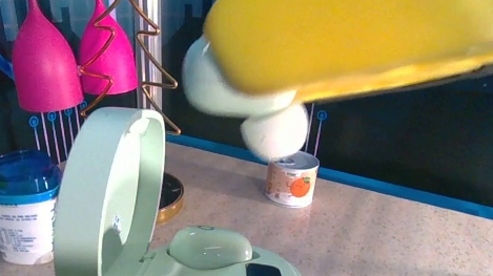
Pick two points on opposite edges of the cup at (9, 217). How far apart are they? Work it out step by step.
Actual span ≈ 12.4 cm
Edges: (5, 260), (17, 151)
Span in pixels = √((17 − 5)² + (260 − 151)²) = 110 px
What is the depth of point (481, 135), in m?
0.62
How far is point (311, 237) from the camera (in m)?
0.54
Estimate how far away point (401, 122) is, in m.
0.67
